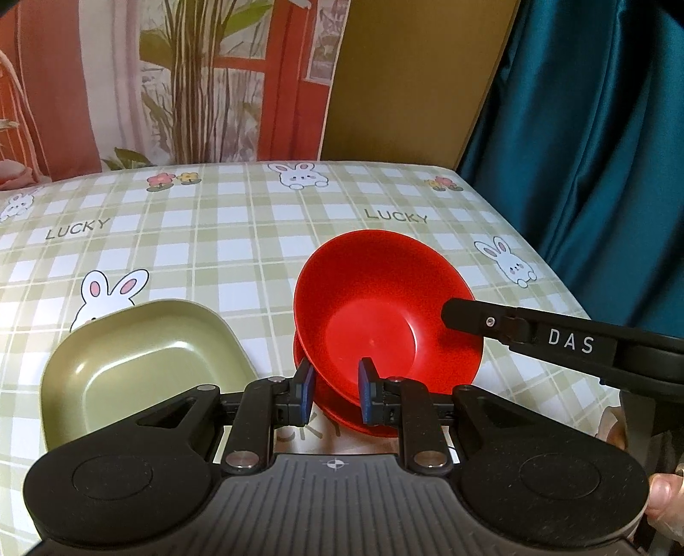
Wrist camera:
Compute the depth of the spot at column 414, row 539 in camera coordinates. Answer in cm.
3.7 cm
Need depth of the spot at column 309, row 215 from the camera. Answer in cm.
39.6 cm
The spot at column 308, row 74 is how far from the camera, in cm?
41.6 cm
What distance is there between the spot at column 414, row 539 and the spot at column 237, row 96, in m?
0.521 m
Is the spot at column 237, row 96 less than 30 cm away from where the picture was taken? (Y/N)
N
